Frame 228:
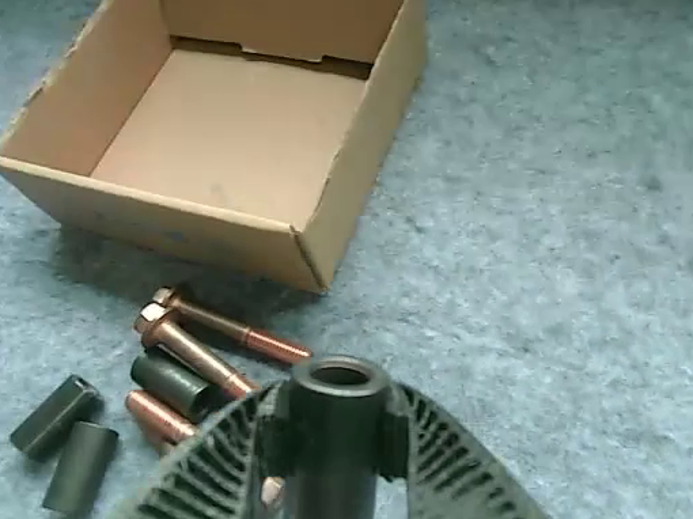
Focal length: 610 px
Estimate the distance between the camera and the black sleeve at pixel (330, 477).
11.0 cm

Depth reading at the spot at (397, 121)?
30.1 cm

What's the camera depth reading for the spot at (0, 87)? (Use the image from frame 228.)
38.3 cm

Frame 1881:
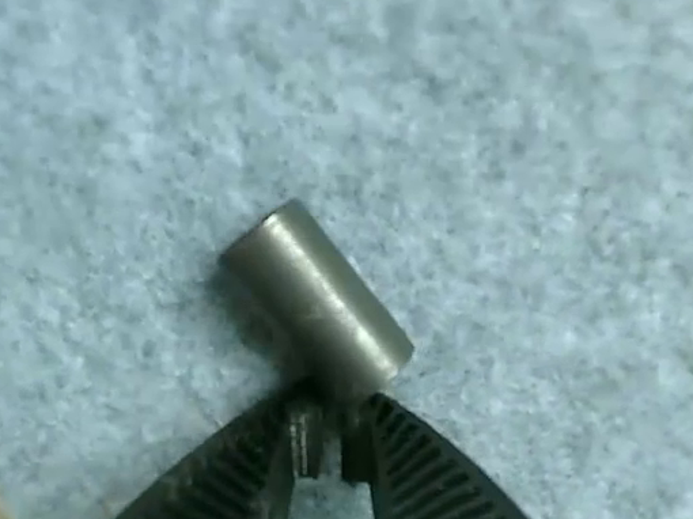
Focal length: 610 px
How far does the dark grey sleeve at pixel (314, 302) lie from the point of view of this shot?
10.2 cm

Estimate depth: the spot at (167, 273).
11.5 cm

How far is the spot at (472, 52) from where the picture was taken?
10.7 cm

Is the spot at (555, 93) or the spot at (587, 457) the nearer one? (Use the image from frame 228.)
the spot at (587, 457)

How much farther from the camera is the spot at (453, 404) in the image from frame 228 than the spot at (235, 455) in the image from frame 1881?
13.4 cm

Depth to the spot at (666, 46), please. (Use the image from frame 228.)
29.9 cm

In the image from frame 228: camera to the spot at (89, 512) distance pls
24.1 cm

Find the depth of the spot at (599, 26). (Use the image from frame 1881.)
10.5 cm

